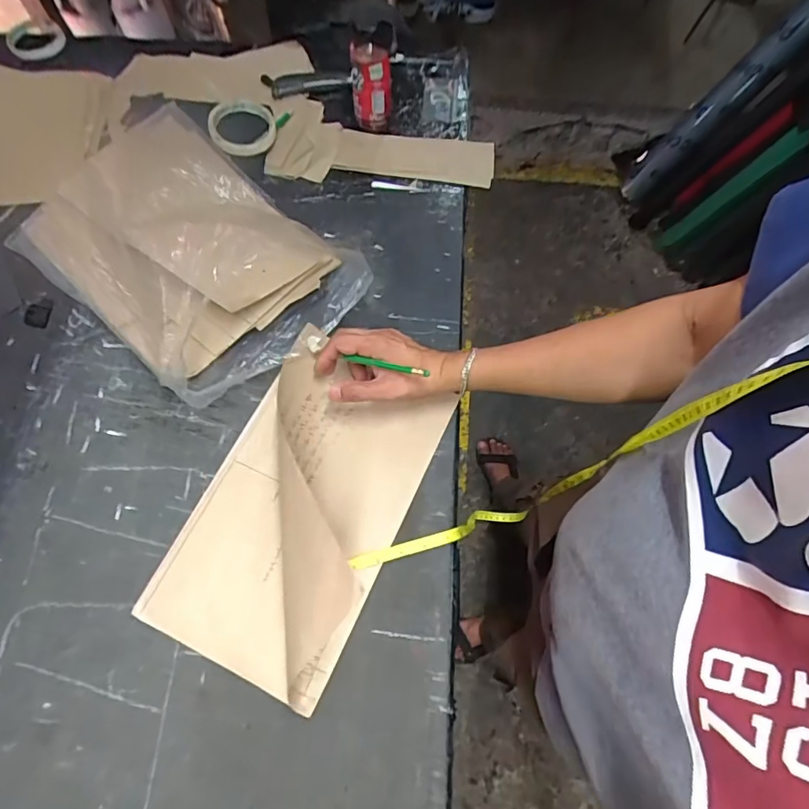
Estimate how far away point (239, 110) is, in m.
0.713
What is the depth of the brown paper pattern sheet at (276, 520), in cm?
52.1
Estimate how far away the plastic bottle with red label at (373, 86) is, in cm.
73.4
